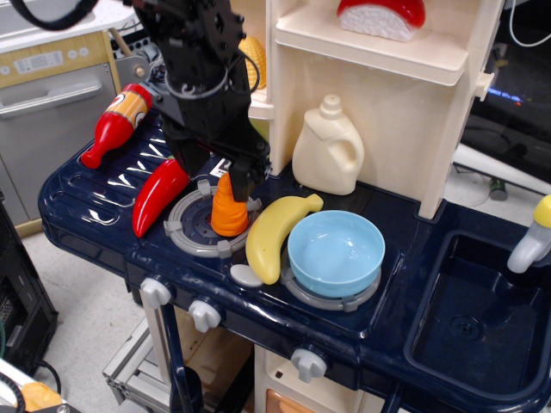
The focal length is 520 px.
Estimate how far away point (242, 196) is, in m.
0.39
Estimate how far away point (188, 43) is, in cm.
29.8
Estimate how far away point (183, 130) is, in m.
0.39
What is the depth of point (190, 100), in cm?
32.5
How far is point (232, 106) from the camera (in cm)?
36.1
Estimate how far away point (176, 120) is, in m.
0.37
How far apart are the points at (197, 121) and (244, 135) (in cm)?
3.3
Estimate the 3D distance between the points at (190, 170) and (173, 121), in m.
0.05
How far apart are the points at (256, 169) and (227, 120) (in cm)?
3.9
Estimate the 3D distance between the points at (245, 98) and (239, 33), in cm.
5.4
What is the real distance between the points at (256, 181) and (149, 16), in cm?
15.1
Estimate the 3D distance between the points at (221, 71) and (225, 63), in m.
0.01
